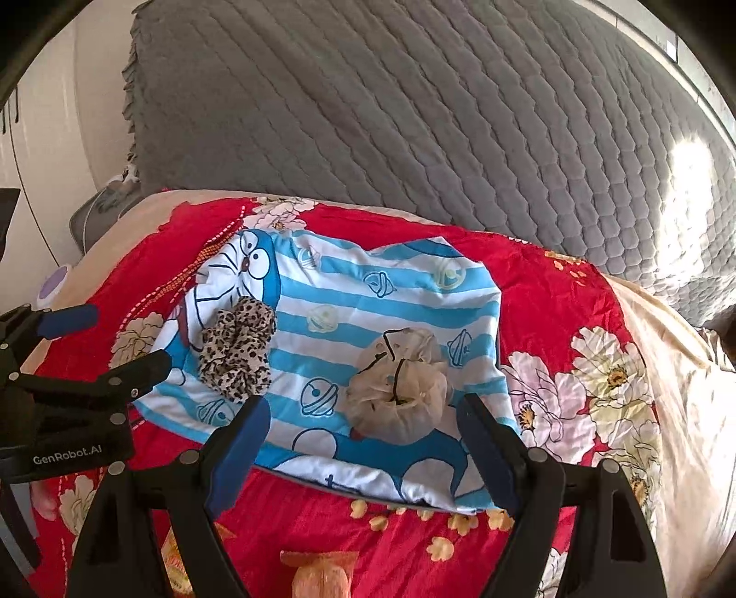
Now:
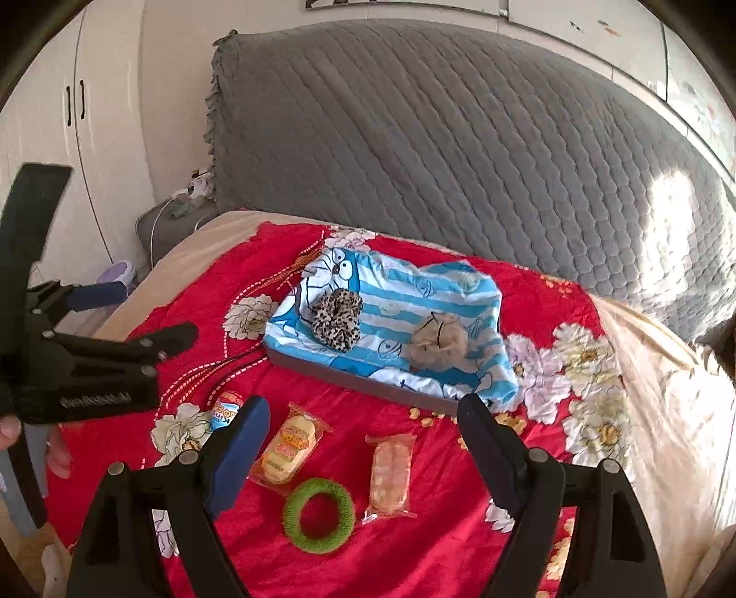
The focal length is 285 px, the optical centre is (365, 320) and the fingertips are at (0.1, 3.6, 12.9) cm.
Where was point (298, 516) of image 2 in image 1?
out of view
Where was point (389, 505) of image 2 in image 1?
out of view
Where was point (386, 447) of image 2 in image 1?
[309, 576]
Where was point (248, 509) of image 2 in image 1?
out of view
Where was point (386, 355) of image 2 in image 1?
[312, 409]
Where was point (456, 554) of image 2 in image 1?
out of view
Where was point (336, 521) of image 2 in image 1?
out of view
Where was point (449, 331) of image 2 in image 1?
[414, 374]
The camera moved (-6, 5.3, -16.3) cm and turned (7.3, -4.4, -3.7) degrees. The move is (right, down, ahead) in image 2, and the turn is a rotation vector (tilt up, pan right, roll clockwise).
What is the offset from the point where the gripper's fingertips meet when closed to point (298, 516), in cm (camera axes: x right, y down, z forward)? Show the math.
Same point in image 1: out of view, so can't triangulate
Depth: about 22.8 cm
Right of the camera: about -6.6 cm
Down from the camera: about 19.5 cm
From the fingertips = (right, down, depth) - fingertips = (-6.6, 19.5, 22.8) - (0.1, 3.6, 12.9) = (-6.7, 15.9, 9.9) cm
Between the fingers? no
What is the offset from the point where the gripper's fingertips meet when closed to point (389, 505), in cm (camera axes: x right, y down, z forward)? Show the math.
Same point in image 1: out of view, so can't triangulate
Depth: about 22.9 cm
Right of the camera: about 2.3 cm
Down from the camera: about 17.5 cm
From the fingertips = (right, down, depth) - fingertips = (2.3, 17.5, 22.9) - (0.1, 3.6, 12.9) = (2.2, 13.9, 10.0) cm
Between the fingers? no
